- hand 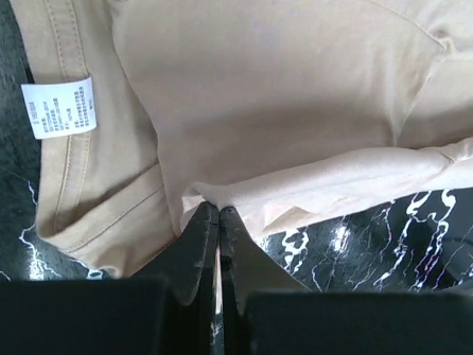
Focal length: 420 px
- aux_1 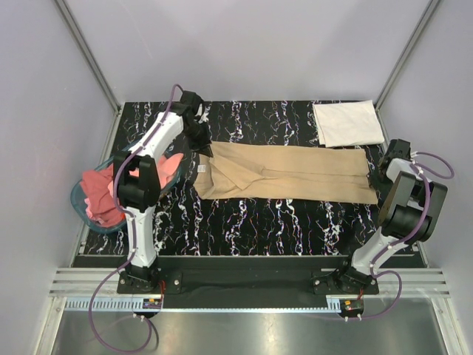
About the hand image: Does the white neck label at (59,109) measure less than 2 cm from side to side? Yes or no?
No
